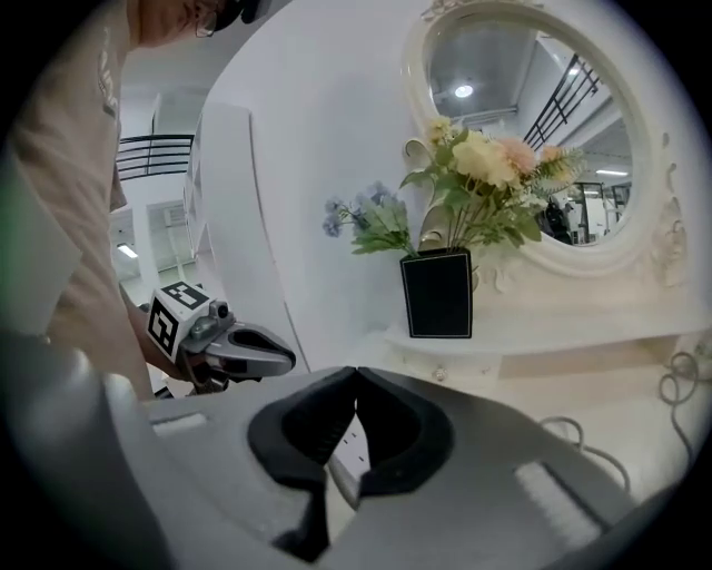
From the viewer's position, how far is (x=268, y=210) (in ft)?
2.278

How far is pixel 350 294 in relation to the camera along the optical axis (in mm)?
526

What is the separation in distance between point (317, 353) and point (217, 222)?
76.0 centimetres

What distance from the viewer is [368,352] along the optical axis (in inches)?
15.41

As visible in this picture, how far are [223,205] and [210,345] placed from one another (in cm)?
74.3

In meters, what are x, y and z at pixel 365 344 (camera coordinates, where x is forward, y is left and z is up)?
(0.428, -0.024, -0.158)

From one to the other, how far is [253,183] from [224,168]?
0.524ft

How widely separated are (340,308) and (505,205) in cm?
51.6

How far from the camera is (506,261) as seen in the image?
0.233 meters

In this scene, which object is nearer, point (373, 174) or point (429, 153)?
point (429, 153)

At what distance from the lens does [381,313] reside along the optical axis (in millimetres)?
476

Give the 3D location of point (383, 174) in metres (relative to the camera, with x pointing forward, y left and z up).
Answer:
(0.347, -0.062, 0.258)

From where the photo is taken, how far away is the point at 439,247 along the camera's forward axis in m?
0.290

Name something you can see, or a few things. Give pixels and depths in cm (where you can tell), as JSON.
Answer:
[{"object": "white strip", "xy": [353, 438], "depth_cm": 18.4}, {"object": "round mirror", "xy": [512, 79]}]

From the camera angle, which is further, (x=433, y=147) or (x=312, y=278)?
(x=312, y=278)

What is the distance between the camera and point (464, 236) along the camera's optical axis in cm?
21.3

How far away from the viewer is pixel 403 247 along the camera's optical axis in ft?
0.901

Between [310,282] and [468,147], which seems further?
[310,282]
